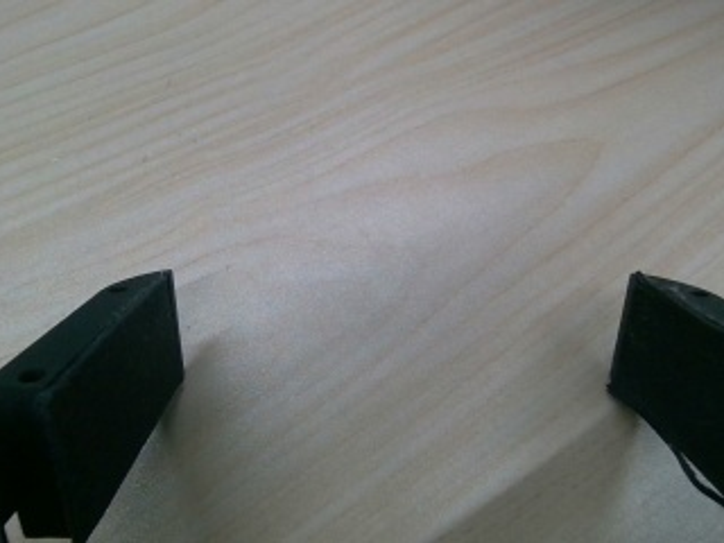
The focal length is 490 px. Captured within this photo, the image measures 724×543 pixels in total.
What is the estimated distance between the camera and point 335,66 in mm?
141

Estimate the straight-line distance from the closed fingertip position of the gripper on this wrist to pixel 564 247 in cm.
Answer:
4.2

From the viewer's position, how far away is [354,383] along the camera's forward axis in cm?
10.1

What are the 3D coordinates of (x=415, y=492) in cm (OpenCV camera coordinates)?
(1.0, 4.1, 9.2)

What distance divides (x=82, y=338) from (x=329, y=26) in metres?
0.121

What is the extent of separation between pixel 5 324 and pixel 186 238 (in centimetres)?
4.3

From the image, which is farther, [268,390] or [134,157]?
[134,157]

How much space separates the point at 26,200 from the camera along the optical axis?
0.396ft

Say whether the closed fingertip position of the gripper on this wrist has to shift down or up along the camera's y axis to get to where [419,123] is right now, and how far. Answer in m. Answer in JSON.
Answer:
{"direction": "up", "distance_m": 0.047}

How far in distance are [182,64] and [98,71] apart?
2.4 centimetres

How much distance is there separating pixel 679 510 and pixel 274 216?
102mm

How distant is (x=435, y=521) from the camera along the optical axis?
0.090m

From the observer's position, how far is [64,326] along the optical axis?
0.068 meters

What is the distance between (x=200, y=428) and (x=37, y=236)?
64 millimetres

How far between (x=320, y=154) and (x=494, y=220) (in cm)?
4.7

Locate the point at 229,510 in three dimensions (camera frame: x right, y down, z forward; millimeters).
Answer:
(-25, 44, 90)

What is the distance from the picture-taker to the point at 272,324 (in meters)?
0.106

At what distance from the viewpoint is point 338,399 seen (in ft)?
0.326

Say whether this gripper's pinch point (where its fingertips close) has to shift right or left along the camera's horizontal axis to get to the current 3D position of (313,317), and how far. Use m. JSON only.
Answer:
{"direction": "left", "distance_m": 0.018}

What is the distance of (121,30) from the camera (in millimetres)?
148

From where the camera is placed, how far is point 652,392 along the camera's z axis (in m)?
0.079

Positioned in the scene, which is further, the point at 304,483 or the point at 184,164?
the point at 184,164

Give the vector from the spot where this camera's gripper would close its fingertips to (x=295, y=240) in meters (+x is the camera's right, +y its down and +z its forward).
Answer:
(-0.023, -0.015, 0.002)

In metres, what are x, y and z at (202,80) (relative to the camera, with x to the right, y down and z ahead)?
(-0.046, -0.055, 0.139)
